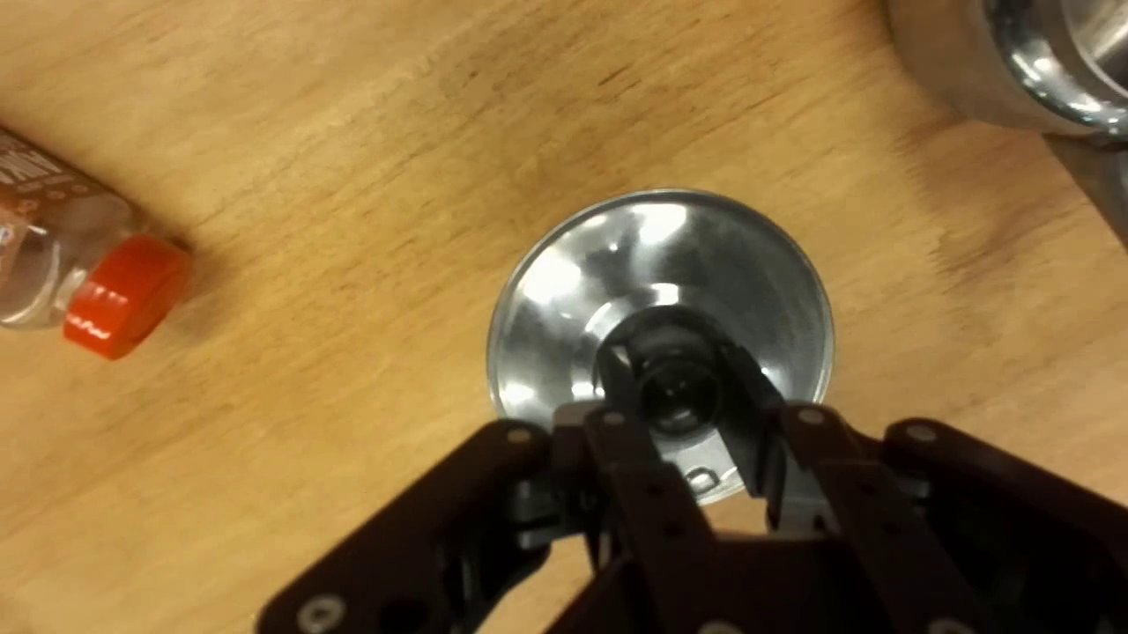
In a frame centered on the red cap at x=130, y=291 with image x pointing right, is the x coordinate of the lid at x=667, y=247 positive or negative?
Positive
In the camera image, is it false that the red cap at x=130, y=291 isn't on the lid's right?
No
